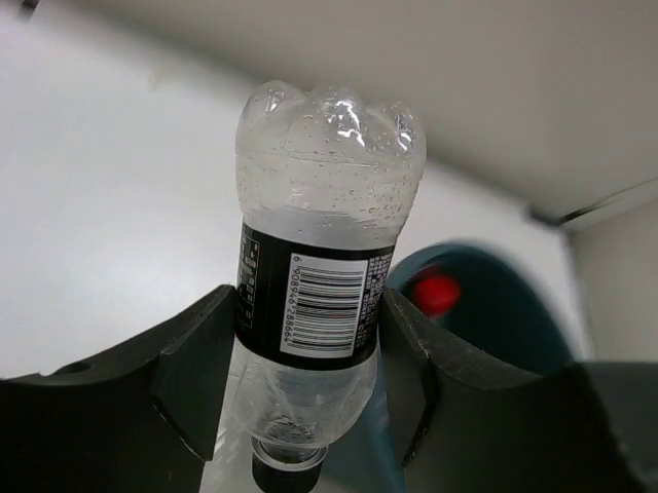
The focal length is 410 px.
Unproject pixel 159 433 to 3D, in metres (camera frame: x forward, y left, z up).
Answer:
(0.081, 0.032, -0.037)

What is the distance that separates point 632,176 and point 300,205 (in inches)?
34.37

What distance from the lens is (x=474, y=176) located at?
0.778 meters

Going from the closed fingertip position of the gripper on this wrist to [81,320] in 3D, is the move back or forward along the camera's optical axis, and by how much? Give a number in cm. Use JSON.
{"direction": "forward", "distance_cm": 25.5}

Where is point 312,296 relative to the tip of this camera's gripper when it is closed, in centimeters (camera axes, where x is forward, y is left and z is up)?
(-2.4, -0.2, 0.2)

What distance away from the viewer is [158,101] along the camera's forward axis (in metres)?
0.530

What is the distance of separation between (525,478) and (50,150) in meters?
0.535

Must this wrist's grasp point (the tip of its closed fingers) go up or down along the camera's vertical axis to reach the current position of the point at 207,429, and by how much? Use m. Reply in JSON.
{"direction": "down", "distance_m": 0.033}

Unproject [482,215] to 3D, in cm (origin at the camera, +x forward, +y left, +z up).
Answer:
(77.2, -31.0, 6.8)

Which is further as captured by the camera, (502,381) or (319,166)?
(319,166)

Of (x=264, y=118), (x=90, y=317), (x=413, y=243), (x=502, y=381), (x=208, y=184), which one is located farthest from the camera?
(x=413, y=243)

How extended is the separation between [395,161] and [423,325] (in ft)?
0.187

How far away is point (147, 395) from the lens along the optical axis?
7.5 centimetres

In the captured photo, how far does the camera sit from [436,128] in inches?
26.37

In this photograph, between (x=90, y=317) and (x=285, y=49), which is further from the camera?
(x=285, y=49)

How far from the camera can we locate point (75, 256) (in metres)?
0.422

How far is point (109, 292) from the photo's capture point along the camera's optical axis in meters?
0.425

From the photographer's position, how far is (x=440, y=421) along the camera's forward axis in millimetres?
69

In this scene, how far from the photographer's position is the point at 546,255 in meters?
0.826

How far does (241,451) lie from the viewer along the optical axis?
1.404 feet

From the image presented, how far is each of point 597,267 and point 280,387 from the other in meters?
0.959

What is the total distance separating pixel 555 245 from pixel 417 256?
0.685 metres

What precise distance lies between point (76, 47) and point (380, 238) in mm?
552

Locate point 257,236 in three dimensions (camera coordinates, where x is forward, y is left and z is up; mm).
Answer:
(129, 20, 4)

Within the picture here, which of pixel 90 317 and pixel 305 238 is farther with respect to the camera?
pixel 90 317

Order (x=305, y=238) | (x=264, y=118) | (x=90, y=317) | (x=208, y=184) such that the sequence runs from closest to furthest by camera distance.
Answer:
(x=305, y=238) < (x=264, y=118) < (x=90, y=317) < (x=208, y=184)

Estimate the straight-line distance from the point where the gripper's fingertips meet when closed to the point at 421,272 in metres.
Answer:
0.204
